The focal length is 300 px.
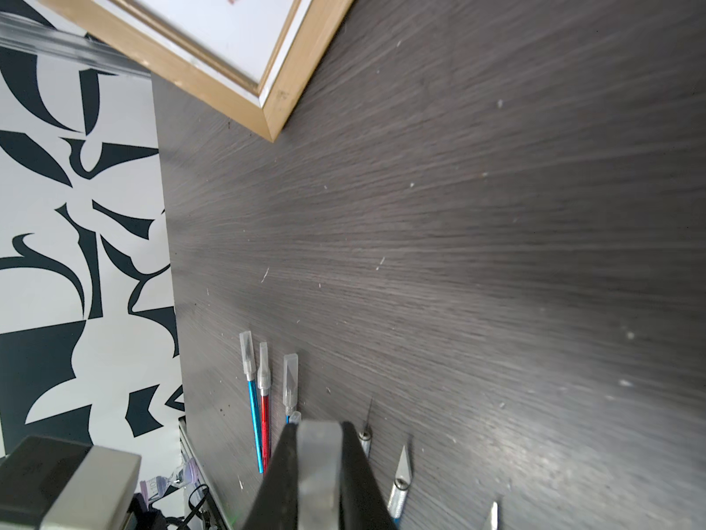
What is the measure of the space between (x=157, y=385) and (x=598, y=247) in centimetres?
77.8

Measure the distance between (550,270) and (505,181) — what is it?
0.110 feet

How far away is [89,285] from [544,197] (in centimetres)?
72.6

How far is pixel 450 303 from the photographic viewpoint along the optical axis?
14.0cm

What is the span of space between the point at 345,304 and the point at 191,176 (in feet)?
1.160

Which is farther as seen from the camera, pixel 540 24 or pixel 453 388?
pixel 453 388

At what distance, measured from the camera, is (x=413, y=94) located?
0.141 metres

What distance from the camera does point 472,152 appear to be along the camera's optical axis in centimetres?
12.5

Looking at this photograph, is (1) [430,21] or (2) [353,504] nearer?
(2) [353,504]

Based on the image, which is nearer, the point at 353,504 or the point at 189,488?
the point at 353,504

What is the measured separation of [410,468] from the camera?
0.551 ft

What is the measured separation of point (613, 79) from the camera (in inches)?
3.71

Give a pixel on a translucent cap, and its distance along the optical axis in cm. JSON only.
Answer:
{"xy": [317, 459], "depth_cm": 8.1}

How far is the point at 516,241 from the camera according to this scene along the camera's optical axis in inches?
4.61

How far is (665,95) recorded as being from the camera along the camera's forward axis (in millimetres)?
87

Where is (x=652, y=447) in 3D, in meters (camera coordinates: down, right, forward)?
(0.050, 0.088, 0.097)

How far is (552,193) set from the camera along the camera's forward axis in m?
0.107

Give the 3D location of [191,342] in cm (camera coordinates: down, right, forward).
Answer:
(13.3, -29.7, 51.5)
